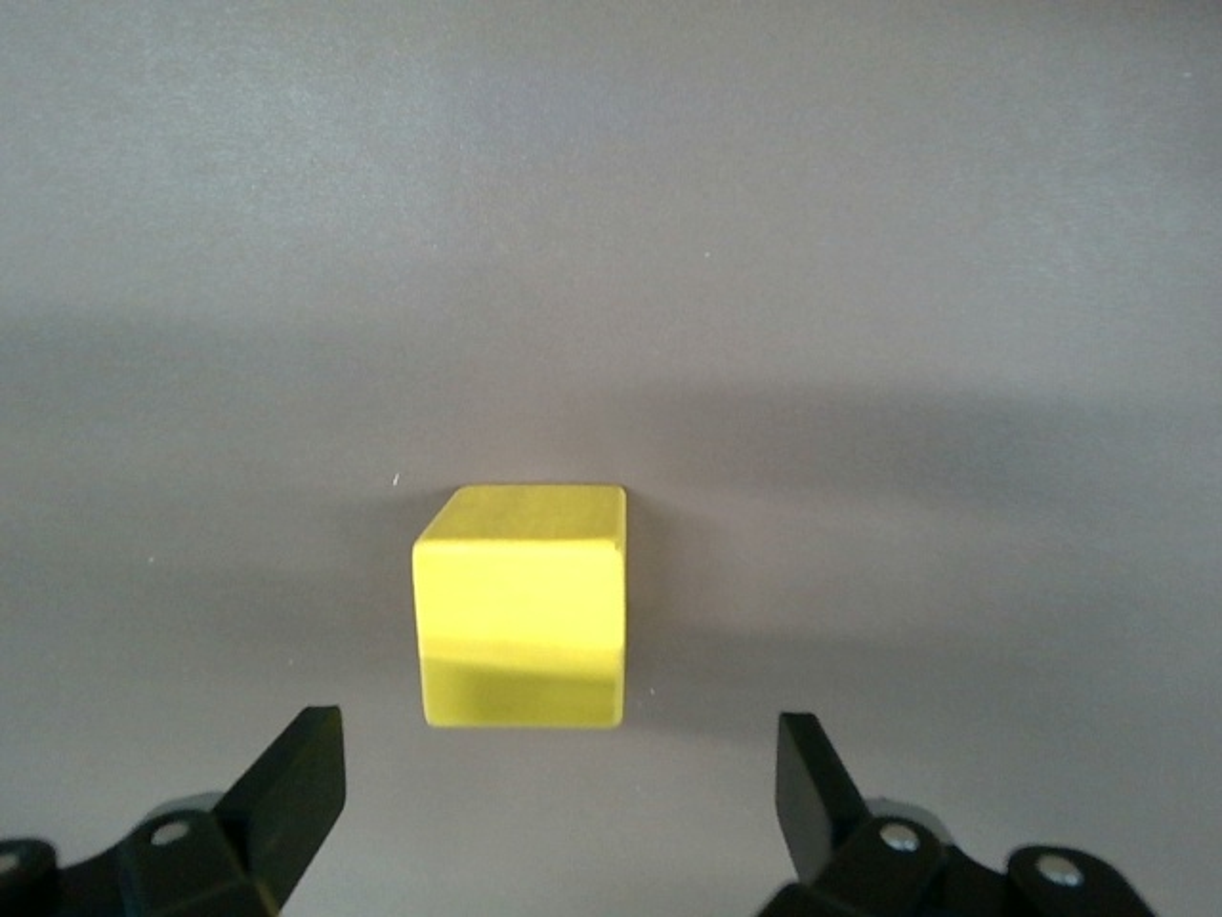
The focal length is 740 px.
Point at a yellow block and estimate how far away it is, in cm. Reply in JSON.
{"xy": [520, 562], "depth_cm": 17.4}
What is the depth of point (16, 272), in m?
0.207
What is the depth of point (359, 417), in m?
0.215
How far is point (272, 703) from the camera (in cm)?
23.9
